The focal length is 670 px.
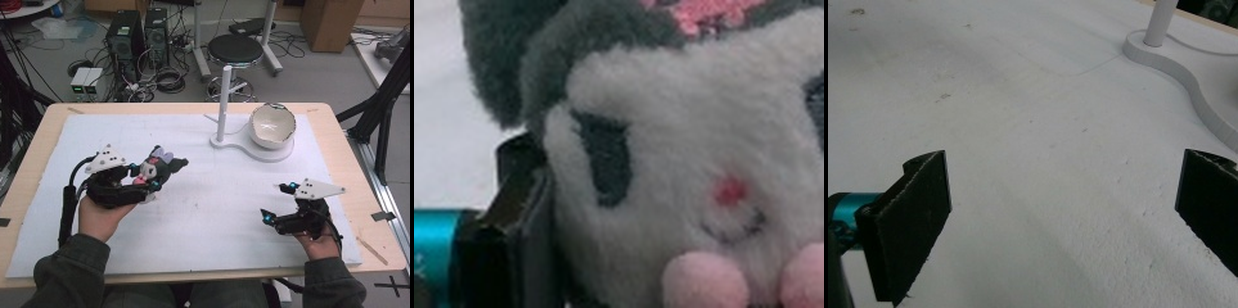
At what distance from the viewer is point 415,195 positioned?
29.5cm

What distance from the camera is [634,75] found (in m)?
0.075

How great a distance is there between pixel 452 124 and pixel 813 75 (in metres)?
0.275

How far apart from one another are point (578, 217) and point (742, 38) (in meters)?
0.028

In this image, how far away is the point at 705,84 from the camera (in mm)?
73

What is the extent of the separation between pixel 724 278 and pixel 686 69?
0.023 metres

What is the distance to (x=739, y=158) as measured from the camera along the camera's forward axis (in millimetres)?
71

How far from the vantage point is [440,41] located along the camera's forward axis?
0.373 metres

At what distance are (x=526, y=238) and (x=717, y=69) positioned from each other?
0.092 feet

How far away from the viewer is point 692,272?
6.8cm

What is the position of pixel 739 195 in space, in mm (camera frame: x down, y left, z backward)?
(4, -13, -71)

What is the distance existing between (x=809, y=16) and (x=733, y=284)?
31 millimetres

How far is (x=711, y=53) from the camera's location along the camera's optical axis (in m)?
0.074

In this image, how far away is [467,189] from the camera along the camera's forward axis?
11.82 inches

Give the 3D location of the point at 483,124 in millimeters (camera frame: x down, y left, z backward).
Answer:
(-14, 66, -330)

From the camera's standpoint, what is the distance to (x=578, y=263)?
3.27 inches

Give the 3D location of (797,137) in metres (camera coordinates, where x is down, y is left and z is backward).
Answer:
(-0.002, -0.019, -0.071)
